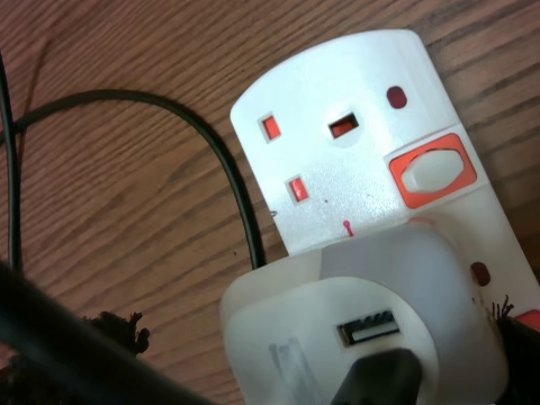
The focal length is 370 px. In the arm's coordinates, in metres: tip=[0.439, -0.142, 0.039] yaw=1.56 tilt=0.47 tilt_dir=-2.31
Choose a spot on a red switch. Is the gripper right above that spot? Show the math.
Red switch: at (431, 170)
Going straight down, the gripper lands at: (312, 334)
Error right in the image ≈ 0.027 m
Error up in the image ≈ 0.042 m
Image right, in the arm's axes = (cos(yaw), sin(yaw)) = (cos(1.56), sin(1.56)) = (0.011, 1.000)
Image up, in the arm's axes = (-sin(yaw), cos(yaw)) = (-1.000, 0.011)
Move = error right × image right + error up × image up = 0.027 × (0.011, 1.000) + 0.042 × (-1.000, 0.011) = (-0.042, 0.027) m
Target = tip + move = (0.439, -0.142) + (-0.042, 0.027) = (0.397, -0.115) m
Distance to move = √((-0.042)² + 0.027²) = 0.050 m
Lined up (within 0.02 m)? 0.050 ≥ 0.02, so no
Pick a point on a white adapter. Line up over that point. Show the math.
White adapter: at (349, 309)
Going straight down, the gripper lands at: (312, 334)
Error right in the image ≈ 0.013 m
Error up in the image ≈ 0.013 m
Image right, in the arm's axes = (cos(yaw), sin(yaw)) = (cos(1.56), sin(1.56)) = (0.011, 1.000)
Image up, in the arm's axes = (-sin(yaw), cos(yaw)) = (-1.000, 0.011)
Move = error right × image right + error up × image up = 0.013 × (0.011, 1.000) + 0.013 × (-1.000, 0.011) = (-0.013, 0.013) m
Target = tip + move = (0.439, -0.142) + (-0.013, 0.013) = (0.426, -0.129) m
Distance to move = √((-0.013)² + 0.013²) = 0.018 m
Lined up before moving (within 0.02 m)? 0.018 < 0.02, so yes
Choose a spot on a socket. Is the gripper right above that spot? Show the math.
Socket: at (339, 124)
Going straight down, the gripper lands at: (312, 334)
Error right in the image ≈ -0.001 m
Error up in the image ≈ 0.056 m
Image right, in the arm's axes = (cos(yaw), sin(yaw)) = (cos(1.56), sin(1.56)) = (0.011, 1.000)
Image up, in the arm's axes = (-sin(yaw), cos(yaw)) = (-1.000, 0.011)
Move = error right × image right + error up × image up = -0.001 × (0.011, 1.000) + 0.056 × (-1.000, 0.011) = (-0.056, 0.000) m
Target = tip + move = (0.439, -0.142) + (-0.056, 0.000) = (0.383, -0.142) m
Distance to move = √((-0.056)² + 0.000²) = 0.056 m
Lined up (within 0.02 m)? 0.056 ≥ 0.02, so no
